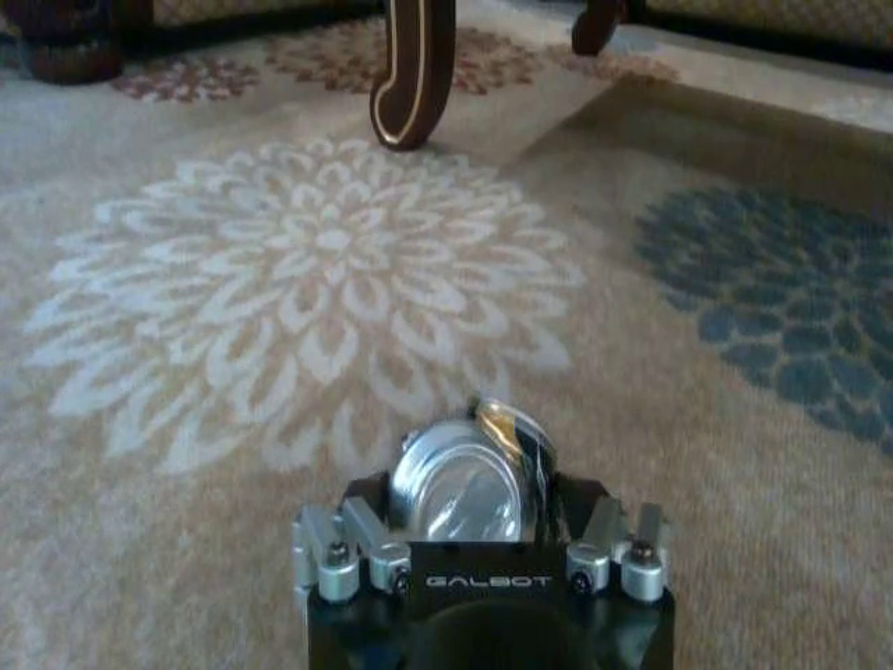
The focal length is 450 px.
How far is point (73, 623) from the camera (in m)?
0.19
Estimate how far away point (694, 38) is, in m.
1.33
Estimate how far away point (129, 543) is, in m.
0.22
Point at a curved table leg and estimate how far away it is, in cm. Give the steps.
Position in the image: (408, 101)
Edge pixels: (386, 68), (451, 80)
Apparent size = √((451 − 386)² + (80 − 68)²) = 66 px
True size ≈ 7.9 cm
Depth = focal length × true size ÷ apparent size = 450 × 7.9 ÷ 66 = 53.9 cm
